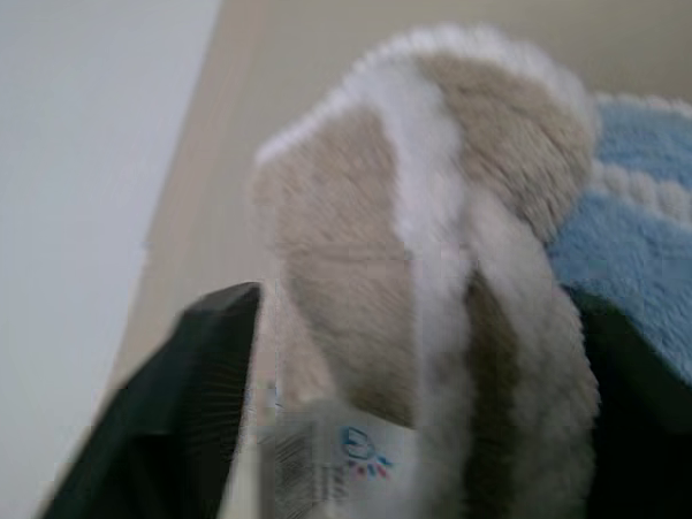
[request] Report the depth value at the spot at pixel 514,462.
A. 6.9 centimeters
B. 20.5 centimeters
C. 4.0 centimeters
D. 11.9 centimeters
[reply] A. 6.9 centimeters
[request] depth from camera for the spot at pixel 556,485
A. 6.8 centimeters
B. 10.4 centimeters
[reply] A. 6.8 centimeters
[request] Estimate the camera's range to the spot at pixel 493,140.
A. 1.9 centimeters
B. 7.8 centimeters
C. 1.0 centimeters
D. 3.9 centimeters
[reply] B. 7.8 centimeters
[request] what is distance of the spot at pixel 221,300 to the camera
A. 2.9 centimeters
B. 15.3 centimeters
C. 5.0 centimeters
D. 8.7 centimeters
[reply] D. 8.7 centimeters
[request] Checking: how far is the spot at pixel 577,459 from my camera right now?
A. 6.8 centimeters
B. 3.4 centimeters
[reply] A. 6.8 centimeters
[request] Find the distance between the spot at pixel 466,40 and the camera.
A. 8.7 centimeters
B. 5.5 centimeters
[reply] A. 8.7 centimeters
